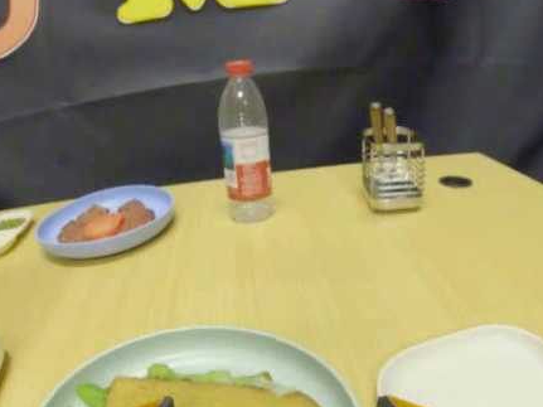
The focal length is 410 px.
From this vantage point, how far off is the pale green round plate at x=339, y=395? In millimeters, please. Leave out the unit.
215
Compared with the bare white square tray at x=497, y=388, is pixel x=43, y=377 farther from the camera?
yes
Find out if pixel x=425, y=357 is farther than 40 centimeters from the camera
no
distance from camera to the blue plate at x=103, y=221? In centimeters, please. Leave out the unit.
54.1
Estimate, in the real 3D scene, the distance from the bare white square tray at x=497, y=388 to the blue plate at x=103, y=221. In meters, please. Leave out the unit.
0.522
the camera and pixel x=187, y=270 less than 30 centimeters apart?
no
